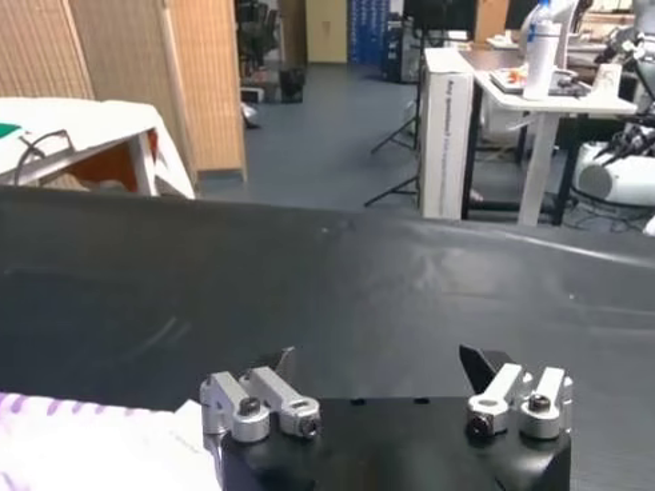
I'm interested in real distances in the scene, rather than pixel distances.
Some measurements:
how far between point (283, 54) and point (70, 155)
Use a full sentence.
Measured point to point, point (283, 54) and point (70, 155) are 596.1 centimeters apart.

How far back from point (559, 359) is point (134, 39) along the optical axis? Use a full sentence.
From the camera, point (134, 39) is more distant than point (559, 359) by 172.8 centimeters.

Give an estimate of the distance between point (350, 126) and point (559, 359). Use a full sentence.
The distance separating point (350, 126) and point (559, 359) is roughly 383.2 centimeters.

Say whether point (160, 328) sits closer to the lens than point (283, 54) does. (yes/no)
yes

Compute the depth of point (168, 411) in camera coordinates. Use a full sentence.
Relative to the camera, point (168, 411) sits at a depth of 31.9 centimeters.

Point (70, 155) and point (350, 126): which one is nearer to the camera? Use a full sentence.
Weighing point (70, 155) against point (350, 126) for camera distance, the nearer is point (70, 155).

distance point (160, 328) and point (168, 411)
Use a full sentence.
The Euclidean distance from point (160, 328) to point (168, 411) measures 9.8 centimeters.

